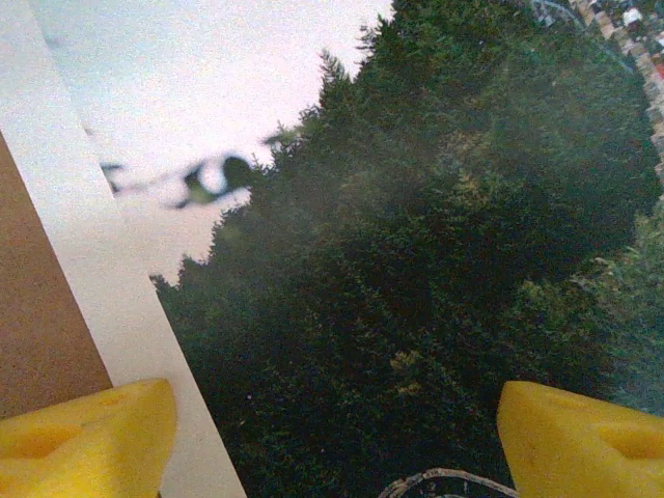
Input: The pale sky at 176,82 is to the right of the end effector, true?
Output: no
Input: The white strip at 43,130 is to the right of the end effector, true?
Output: no
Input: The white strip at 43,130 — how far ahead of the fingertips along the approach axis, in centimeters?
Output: The white strip at 43,130 is 2.9 centimeters ahead.
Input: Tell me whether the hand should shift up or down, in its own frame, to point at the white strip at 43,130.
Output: Move the gripper up.
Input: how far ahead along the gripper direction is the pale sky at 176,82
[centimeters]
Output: It's 5.0 centimeters.
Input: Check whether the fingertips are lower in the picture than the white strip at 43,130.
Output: Yes.
